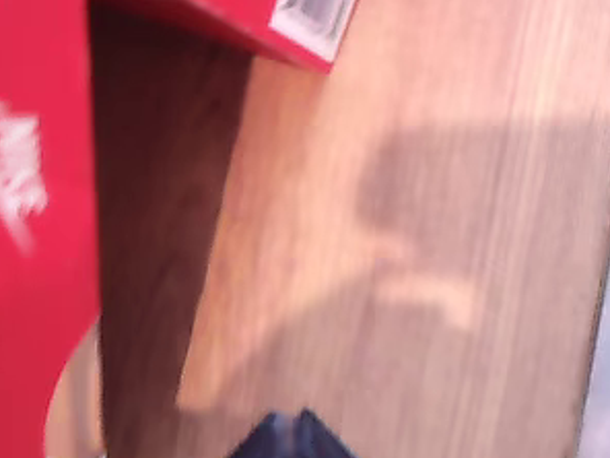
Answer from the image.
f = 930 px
Question: please estimate depth for the surface at <174, 405>
Answer in cm. No need to be exact. Digits only.
Answer: 27

Question: please estimate depth for the surface at <180, 415>
Answer in cm. No need to be exact. Digits only.
Answer: 27

Question: please estimate depth for the surface at <233, 213>
Answer in cm. No need to be exact. Digits only.
Answer: 27

Question: please estimate depth for the surface at <468, 44>
Answer in cm. No need to be exact. Digits only.
Answer: 25

Question: please estimate depth for the surface at <99, 186>
Answer in cm. No need to be exact. Digits only.
Answer: 29

Question: please estimate depth for the surface at <409, 393>
Answer in cm. No need to be exact. Digits only.
Answer: 24

Question: Now find how far the surface at <233, 213> is from the surface at <99, 186>. Answer in cm. No need to be exact. Digits only.
Answer: 5

Question: distance from camera to the surface at <538, 62> in cm? No need to be exact. Digits only.
Answer: 24

